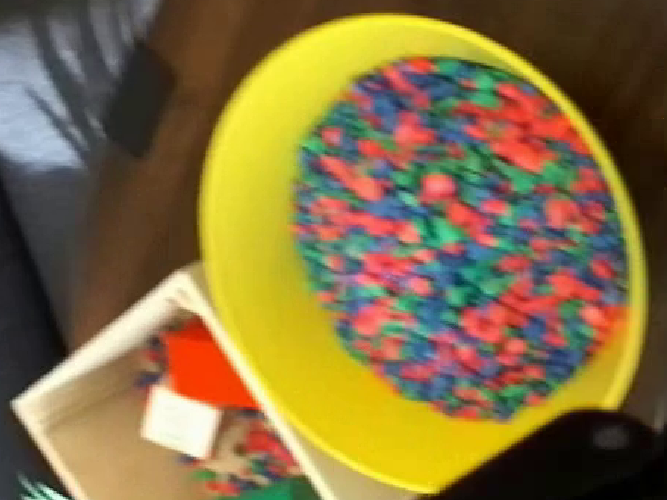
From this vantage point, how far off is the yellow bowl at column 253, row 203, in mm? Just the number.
432

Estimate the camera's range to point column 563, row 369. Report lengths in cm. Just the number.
39.5

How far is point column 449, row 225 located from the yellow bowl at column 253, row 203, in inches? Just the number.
3.3

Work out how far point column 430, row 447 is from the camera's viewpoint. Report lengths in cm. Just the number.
41.7

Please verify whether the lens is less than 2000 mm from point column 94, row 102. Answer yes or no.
yes

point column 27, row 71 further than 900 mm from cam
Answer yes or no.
yes

